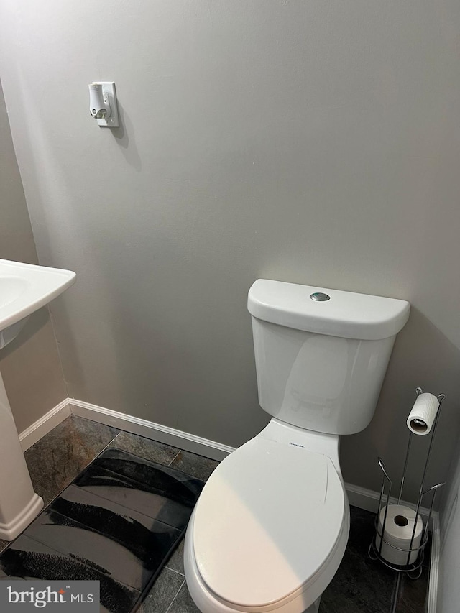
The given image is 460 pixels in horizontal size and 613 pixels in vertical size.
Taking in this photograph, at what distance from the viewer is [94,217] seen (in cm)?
157

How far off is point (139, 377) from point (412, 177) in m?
1.23

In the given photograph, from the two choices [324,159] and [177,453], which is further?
[177,453]

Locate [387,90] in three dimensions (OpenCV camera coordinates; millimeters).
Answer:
(374, -514, 1062)

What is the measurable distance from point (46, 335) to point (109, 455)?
0.56 m

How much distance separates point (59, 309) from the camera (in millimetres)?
1824

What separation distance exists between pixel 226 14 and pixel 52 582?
5.46 ft

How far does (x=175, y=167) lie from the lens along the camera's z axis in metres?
1.37

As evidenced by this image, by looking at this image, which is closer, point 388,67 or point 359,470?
point 388,67

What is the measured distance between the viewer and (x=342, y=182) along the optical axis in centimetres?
118

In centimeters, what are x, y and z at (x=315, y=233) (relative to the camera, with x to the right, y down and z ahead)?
(24, -21, 127)

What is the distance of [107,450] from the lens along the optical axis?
1838mm

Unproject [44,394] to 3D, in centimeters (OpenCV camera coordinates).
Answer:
(-80, 38, 191)

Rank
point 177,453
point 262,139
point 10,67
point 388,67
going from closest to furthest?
point 388,67
point 262,139
point 10,67
point 177,453

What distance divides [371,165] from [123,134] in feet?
2.50

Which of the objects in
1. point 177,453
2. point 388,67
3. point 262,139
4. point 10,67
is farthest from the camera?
point 177,453

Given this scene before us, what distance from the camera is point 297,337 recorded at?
1223 mm

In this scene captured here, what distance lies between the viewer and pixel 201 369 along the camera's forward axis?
164 cm

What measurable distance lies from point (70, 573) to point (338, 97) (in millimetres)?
1549

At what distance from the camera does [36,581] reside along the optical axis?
1329 millimetres

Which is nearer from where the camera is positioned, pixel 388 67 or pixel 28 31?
pixel 388 67

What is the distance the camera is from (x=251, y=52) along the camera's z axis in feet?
3.79

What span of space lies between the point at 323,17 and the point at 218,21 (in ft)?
0.91
